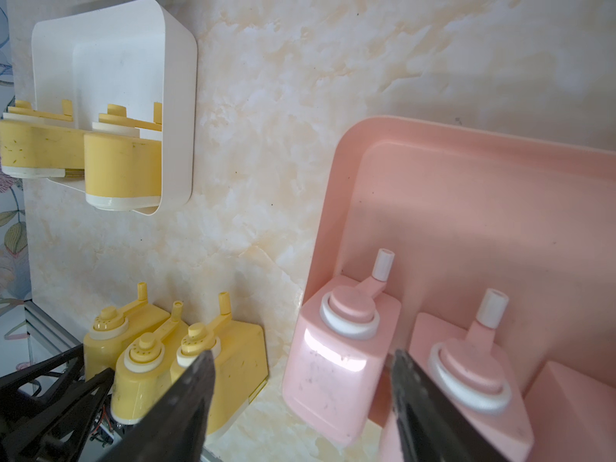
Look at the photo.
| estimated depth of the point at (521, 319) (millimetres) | 168 |
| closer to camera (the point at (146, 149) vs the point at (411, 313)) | point at (411, 313) |
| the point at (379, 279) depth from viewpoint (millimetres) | 186 |
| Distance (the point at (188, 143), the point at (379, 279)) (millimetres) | 223 |
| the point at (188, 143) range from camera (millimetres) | 262 |
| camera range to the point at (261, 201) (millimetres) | 247 |
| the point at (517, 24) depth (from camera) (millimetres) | 148 |
